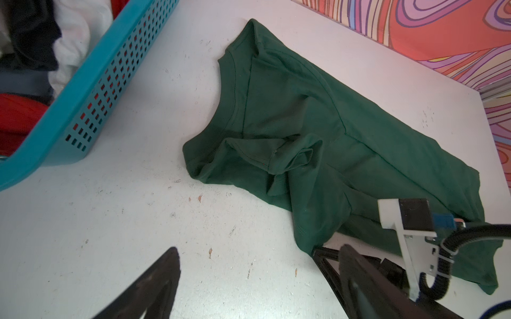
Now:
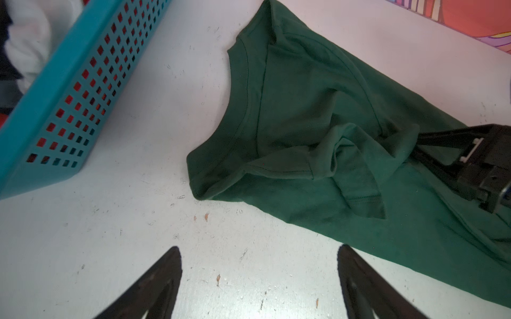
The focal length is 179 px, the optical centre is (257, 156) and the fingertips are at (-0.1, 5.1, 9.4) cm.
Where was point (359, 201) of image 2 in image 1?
[324, 188]
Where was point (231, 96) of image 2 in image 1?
[221, 98]
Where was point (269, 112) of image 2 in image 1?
[253, 111]
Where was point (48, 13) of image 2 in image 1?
[88, 21]
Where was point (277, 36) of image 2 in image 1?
[260, 51]
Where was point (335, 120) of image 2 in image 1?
[306, 121]
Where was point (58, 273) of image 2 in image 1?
[63, 247]
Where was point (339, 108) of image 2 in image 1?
[310, 110]
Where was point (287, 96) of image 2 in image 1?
[268, 99]
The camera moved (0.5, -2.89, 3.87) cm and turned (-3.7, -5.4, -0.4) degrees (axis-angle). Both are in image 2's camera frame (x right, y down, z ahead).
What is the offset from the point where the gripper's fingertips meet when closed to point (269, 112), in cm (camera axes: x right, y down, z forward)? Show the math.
Match in image 1: (253, 111)
Lens distortion: small, but non-square pixels can throw off triangulation
Estimated depth ≈ 23.6 cm
Right of the camera ≈ 1.6 cm
Down from the camera ≈ -5.5 cm
Offset = (right, down, depth) - fingertips = (1.6, -5.5, 23.6) - (-0.1, 5.1, 9.4) = (1.7, -10.6, 14.2) cm
If I closed now, would that point be between the fingertips? no
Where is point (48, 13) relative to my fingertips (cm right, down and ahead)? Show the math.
Match in image 1: (88, 21)
Lens distortion: small
With the camera's turn undone = (88, 21) rotated by (3.7, 5.4, 0.4) degrees = (111, 13)
Parallax in x = 111 - 48 = 63 px
Pixels from centre = 111 - 257 = -146 px
Depth = (focal length * move right - pixels from centre * move ahead) / parallax = (179 * 0.5 - (-146) * 3.87) / 63 = (89.5 - (-565.02)) / 63 = 654.52 / 63 = 10.4 cm
Right of the camera ≈ -12.2 cm
Down from the camera ≈ -7.8 cm
Offset = (right, down, depth) - fingertips = (-12.2, -7.8, 10.4) - (-0.1, 5.1, 9.4) = (-12.1, -12.9, 1.0) cm
If I closed now, would that point be between the fingertips? no
